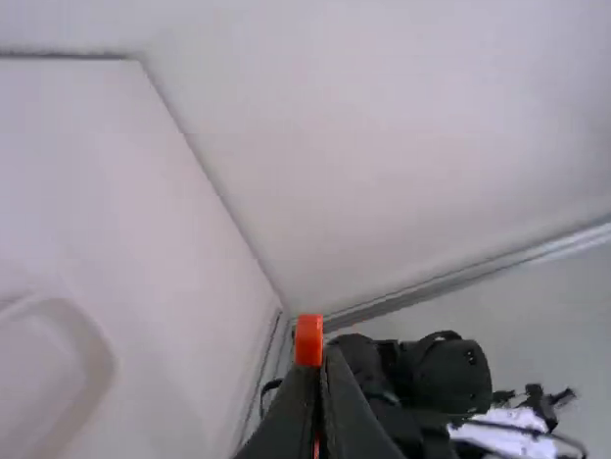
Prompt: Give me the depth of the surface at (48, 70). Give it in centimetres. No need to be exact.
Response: Approx. 60cm.

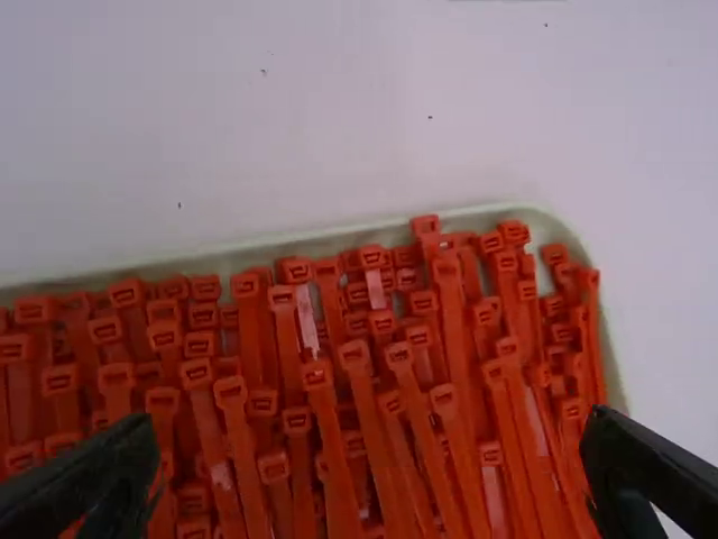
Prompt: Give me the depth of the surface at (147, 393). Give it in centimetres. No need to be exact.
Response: Approx. 13cm.

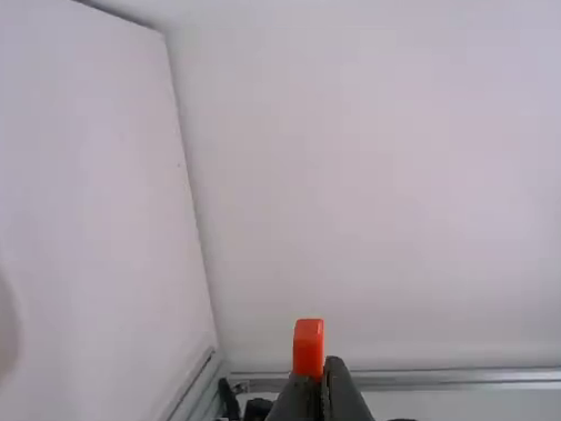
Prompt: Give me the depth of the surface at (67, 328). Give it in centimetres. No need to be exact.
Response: Approx. 56cm.

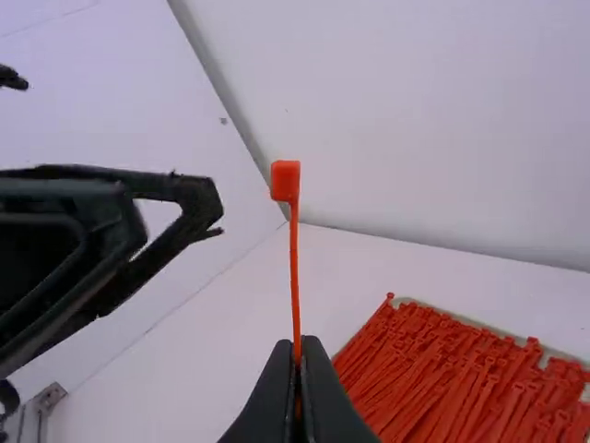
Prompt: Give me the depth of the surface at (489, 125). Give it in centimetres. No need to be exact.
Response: Approx. 43cm.

